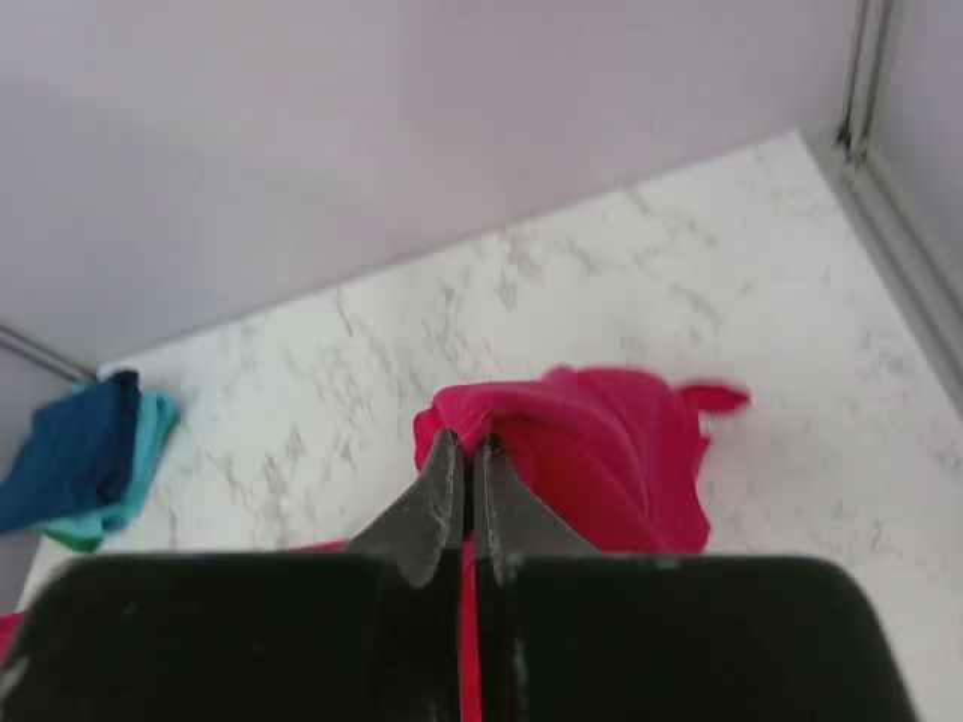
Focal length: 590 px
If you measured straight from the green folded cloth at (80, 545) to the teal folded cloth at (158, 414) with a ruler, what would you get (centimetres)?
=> 19.8 centimetres.
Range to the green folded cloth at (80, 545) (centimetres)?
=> 78.0 centimetres.
